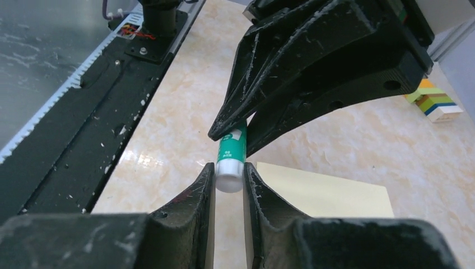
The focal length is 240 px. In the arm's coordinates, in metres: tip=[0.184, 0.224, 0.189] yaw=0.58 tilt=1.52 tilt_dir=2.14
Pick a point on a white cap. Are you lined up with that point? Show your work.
White cap: pixel (229, 167)
Spot straight below the gripper: (231, 169)
Error right in the picture ≈ -0.001 m
Error up in the picture ≈ 0.000 m
Picture right, in the arm's axes = (cos(yaw), sin(yaw)) = (cos(0.58), sin(0.58)) = (0.836, 0.548)
Picture up, in the arm's axes = (-sin(yaw), cos(yaw)) = (-0.548, 0.836)
Move = error right * picture right + error up * picture up = -0.001 * (0.836, 0.548) + 0.000 * (-0.548, 0.836) = (-0.001, -0.001) m
Target = tip + move = (0.184, 0.224) + (-0.001, -0.001) = (0.183, 0.223) m
Length of the move = sqrt((-0.001)^2 + (-0.001)^2) = 0.001 m
Lined up (within 0.02 m)? 0.001 < 0.02, so yes
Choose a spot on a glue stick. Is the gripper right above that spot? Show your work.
Glue stick: pixel (231, 151)
Spot straight below the gripper: (231, 169)
Error right in the picture ≈ 0.000 m
Error up in the picture ≈ 0.012 m
Picture right, in the arm's axes = (cos(yaw), sin(yaw)) = (cos(0.58), sin(0.58)) = (0.836, 0.548)
Picture up, in the arm's axes = (-sin(yaw), cos(yaw)) = (-0.548, 0.836)
Move = error right * picture right + error up * picture up = 0.000 * (0.836, 0.548) + 0.012 * (-0.548, 0.836) = (-0.007, 0.010) m
Target = tip + move = (0.184, 0.224) + (-0.007, 0.010) = (0.177, 0.234) m
Length of the move = sqrt((-0.007)^2 + 0.010^2) = 0.012 m
Lined up (within 0.02 m)? 0.012 < 0.02, so yes
